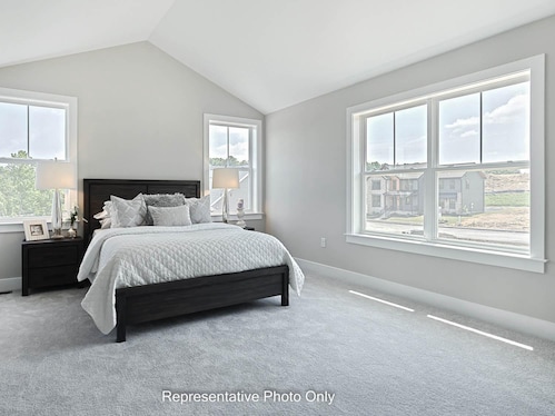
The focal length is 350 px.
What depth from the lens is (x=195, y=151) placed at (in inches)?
204

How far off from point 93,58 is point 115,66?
0.86 ft

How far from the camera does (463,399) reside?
77.1 inches

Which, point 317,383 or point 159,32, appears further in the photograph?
point 159,32

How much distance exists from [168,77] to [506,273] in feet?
15.1

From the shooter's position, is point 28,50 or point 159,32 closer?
point 28,50

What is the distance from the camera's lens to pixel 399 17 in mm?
3172

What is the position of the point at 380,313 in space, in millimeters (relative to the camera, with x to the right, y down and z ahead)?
(932, 959, 3317)

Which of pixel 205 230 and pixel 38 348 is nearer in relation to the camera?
pixel 38 348

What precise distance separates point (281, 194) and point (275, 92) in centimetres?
151

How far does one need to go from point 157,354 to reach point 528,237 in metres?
3.03

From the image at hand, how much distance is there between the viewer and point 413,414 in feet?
5.90

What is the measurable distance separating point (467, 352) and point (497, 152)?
5.62 ft

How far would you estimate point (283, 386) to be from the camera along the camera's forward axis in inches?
78.9

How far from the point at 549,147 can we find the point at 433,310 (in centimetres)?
164

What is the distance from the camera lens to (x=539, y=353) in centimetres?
260

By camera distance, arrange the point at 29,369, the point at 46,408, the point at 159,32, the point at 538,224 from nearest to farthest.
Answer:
1. the point at 46,408
2. the point at 29,369
3. the point at 538,224
4. the point at 159,32

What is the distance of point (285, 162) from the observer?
5451mm

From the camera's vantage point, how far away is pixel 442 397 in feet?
6.45

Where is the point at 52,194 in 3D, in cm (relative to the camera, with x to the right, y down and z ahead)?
(-281, -17, 418)

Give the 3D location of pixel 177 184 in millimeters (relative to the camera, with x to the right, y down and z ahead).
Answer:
(-1432, -340, 4915)

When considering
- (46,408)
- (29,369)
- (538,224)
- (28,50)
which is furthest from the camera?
(28,50)

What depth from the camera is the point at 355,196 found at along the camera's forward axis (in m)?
4.47
